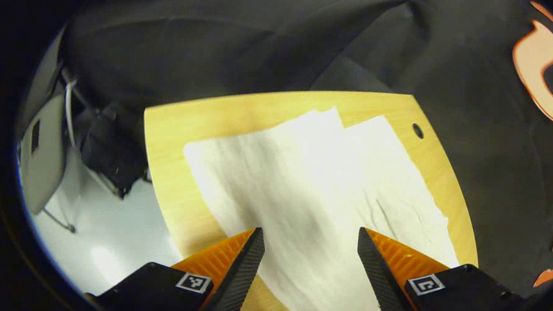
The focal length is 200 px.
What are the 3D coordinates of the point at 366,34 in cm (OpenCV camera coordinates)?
(26.6, -44.4, 46.9)

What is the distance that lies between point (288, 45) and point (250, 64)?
0.447 feet

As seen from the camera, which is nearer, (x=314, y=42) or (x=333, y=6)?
(x=333, y=6)

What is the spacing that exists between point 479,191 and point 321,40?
765mm

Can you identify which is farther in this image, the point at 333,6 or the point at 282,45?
the point at 282,45

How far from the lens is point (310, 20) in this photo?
1.405 ft

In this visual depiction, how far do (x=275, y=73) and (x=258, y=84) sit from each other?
0.252 ft

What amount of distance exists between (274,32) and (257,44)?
6.5cm

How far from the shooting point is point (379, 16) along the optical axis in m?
0.396

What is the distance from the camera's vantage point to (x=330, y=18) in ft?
1.386

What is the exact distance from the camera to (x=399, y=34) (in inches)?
16.74

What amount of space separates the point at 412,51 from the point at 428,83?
0.132 m

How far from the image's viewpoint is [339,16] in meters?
0.414

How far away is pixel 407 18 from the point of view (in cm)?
36.6

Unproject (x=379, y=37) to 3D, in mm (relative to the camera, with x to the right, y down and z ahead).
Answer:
(307, -439, 461)

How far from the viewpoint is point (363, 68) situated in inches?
22.48

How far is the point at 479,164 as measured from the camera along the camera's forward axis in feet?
1.186

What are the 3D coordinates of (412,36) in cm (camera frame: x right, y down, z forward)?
(40.8, -44.0, 40.2)

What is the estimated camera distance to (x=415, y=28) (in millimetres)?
379

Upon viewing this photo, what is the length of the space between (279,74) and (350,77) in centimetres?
25.6
